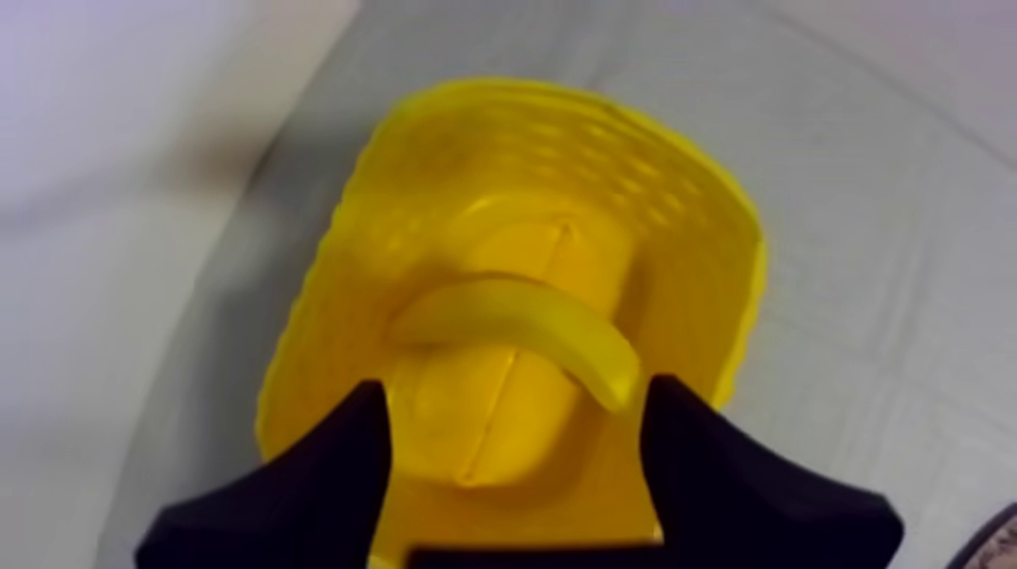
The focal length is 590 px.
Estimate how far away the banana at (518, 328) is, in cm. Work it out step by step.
Physical size: about 12.4 cm
Endpoints: (423, 298), (641, 368)
Size in the image = sqrt((641 - 423)^2 + (368 - 298)^2) = 229 px
Depth = focal length * physical size / size in the image = 590 * 12.4 / 229 = 31.9 cm
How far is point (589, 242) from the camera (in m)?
0.348
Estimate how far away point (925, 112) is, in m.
0.358
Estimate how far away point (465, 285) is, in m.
0.322
